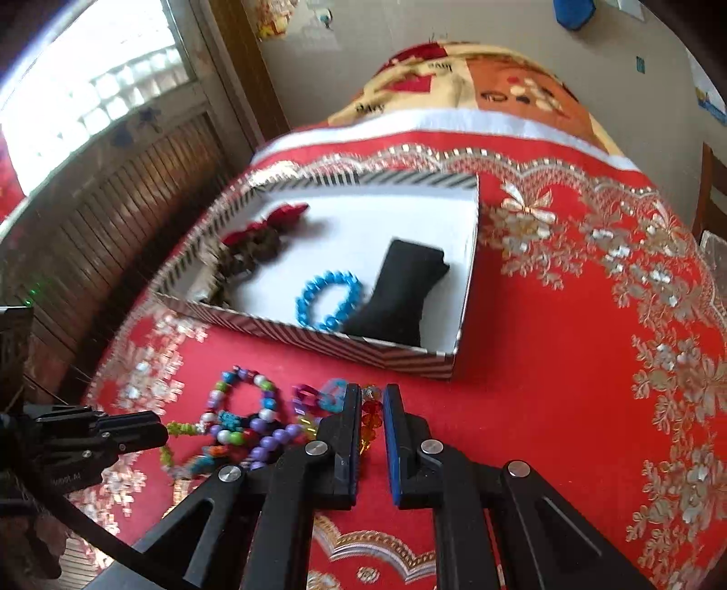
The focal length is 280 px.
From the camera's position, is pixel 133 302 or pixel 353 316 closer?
pixel 353 316

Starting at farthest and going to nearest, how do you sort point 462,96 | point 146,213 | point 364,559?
1. point 146,213
2. point 462,96
3. point 364,559

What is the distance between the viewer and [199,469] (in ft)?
0.515

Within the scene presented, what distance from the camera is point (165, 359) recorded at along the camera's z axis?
0.811ft

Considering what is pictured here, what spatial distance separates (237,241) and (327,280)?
0.139 metres

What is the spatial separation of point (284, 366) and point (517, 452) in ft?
0.577

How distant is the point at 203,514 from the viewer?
49 millimetres

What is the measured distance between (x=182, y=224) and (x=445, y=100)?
1.953ft

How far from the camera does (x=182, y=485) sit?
16.1 centimetres

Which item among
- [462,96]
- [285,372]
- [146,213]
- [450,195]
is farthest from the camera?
[146,213]

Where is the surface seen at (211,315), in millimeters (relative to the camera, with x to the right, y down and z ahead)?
(-143, -6, 231)

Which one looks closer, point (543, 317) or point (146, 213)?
point (543, 317)

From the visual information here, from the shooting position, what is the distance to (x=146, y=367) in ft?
0.811

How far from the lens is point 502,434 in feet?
0.479

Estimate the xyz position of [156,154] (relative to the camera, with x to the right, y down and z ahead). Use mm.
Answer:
(-450, -361, 395)

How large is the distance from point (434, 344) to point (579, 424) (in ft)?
0.390

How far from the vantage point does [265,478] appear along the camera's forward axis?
0.067m

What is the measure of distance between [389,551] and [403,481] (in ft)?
0.334

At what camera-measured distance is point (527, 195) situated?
27.3 centimetres

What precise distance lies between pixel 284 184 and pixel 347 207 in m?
0.114

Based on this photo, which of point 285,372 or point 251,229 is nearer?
point 285,372

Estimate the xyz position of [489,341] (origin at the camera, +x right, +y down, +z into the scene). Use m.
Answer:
(0.088, 0.014, 0.186)

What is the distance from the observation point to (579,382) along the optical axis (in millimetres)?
149
